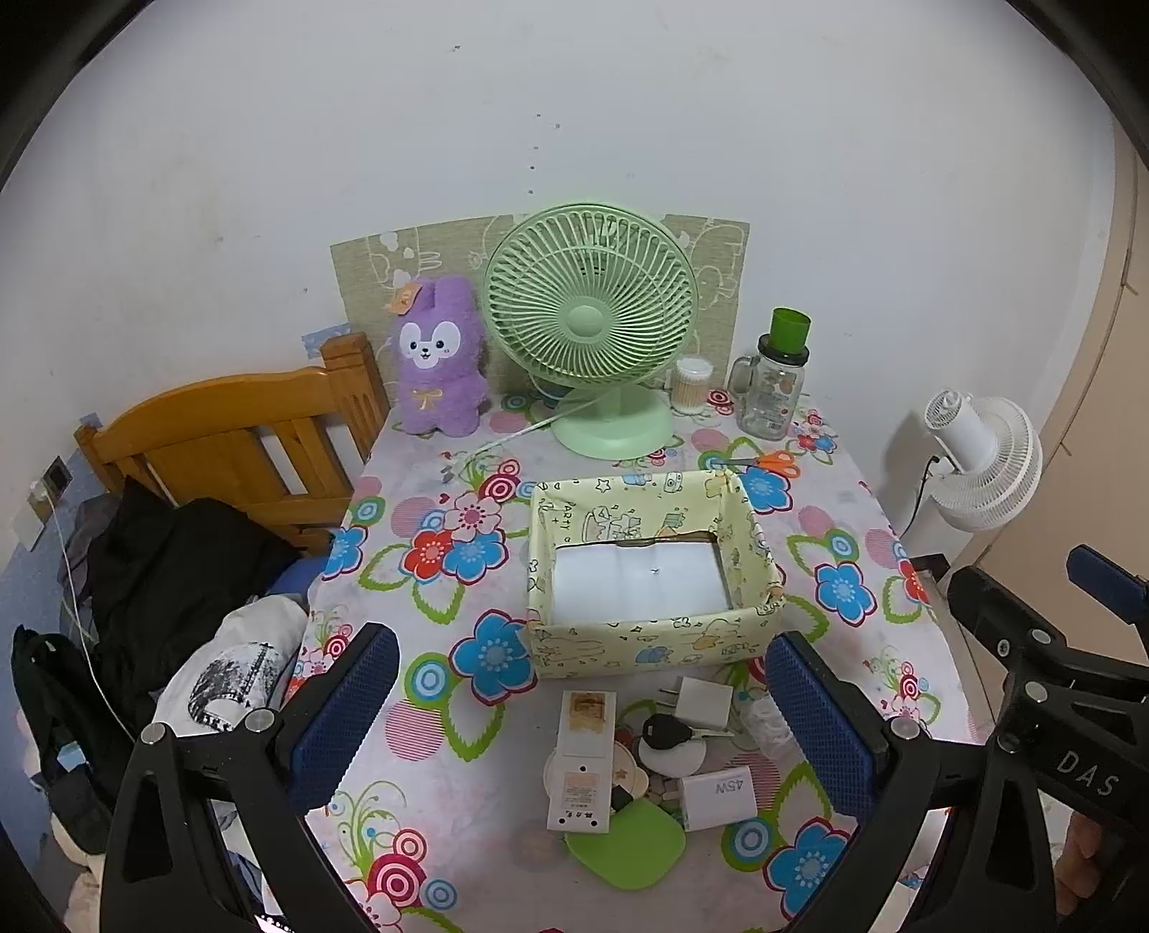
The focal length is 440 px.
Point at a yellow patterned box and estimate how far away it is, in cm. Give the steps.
Pixel: (640, 507)
Opposite edges: (643, 474), (659, 668)
Span in pixels = sqrt((659 - 643)^2 + (668 - 474)^2) = 195 px
Physical span ≈ 17.4 cm
Depth = focal length * physical span / span in pixels = 440 * 17.4 / 195 = 39.3 cm
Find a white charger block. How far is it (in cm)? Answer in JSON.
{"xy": [716, 798], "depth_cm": 26.8}
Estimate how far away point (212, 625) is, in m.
0.561
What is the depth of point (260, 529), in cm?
80.9
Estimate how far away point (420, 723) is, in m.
0.338
